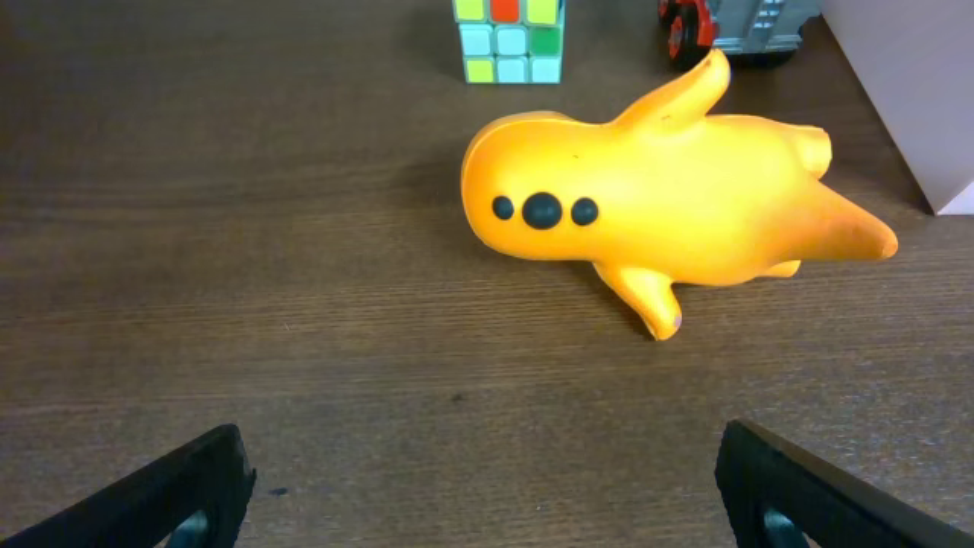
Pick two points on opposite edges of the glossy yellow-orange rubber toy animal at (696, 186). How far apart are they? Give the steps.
True size ≈ 12.4 cm
Edges: (510, 255), (829, 138)
Size in the image = √((829 - 510)² + (255 - 138)²) = 340 px
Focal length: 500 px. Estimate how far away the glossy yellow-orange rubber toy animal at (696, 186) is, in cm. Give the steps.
Distance from the camera = focal length × true size / size in the image = 500 × 12.4 / 340 = 18.2 cm
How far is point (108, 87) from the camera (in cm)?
32.1
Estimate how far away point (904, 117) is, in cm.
24.4
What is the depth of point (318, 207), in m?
0.254
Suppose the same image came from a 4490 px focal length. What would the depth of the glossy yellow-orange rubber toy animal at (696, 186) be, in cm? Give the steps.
Distance from the camera = focal length × true size / size in the image = 4490 × 12.4 / 340 = 163.8 cm
